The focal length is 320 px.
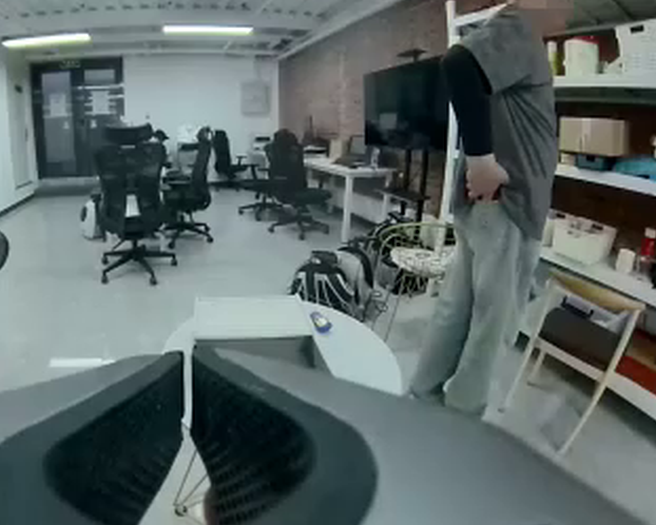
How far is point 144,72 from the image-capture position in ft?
11.725

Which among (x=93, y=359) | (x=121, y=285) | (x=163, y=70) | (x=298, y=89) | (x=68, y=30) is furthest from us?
(x=298, y=89)

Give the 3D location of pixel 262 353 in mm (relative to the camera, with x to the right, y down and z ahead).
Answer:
(-117, 176, 614)

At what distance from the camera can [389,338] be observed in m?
1.896

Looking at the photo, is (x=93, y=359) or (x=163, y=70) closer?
(x=93, y=359)

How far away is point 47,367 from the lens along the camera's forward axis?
1100mm

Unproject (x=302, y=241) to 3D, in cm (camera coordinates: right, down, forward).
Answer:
(-23.8, -20.0, 317.5)

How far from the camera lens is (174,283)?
2053mm

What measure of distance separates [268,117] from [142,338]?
4430 mm

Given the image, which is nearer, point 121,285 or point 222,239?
point 121,285

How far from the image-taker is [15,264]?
1.730m

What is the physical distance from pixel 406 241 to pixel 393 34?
218.1 cm

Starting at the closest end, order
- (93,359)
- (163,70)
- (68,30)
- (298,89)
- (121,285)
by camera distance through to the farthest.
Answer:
(93,359)
(121,285)
(68,30)
(163,70)
(298,89)

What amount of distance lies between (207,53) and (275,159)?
2449mm

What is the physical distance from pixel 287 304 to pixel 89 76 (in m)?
4.988

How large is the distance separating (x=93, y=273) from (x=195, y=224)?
1.138 m

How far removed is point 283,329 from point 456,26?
213.2 cm

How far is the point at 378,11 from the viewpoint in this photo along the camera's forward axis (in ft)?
9.861

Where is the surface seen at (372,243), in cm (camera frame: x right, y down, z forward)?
(33.2, -13.7, 252.5)

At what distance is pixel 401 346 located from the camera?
6.036 feet

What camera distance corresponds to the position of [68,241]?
7.627ft

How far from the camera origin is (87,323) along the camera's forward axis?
1460 millimetres

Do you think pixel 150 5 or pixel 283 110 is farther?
pixel 283 110
